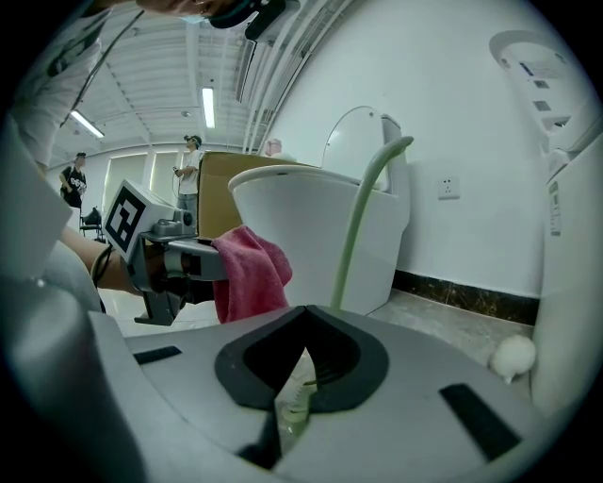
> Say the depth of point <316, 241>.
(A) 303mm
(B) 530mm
A
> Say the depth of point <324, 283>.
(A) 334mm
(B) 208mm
A
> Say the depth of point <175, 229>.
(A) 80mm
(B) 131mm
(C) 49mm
B
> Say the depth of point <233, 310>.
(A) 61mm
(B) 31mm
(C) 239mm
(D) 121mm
D
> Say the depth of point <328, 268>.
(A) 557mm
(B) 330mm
B
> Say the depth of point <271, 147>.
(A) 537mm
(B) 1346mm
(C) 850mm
C
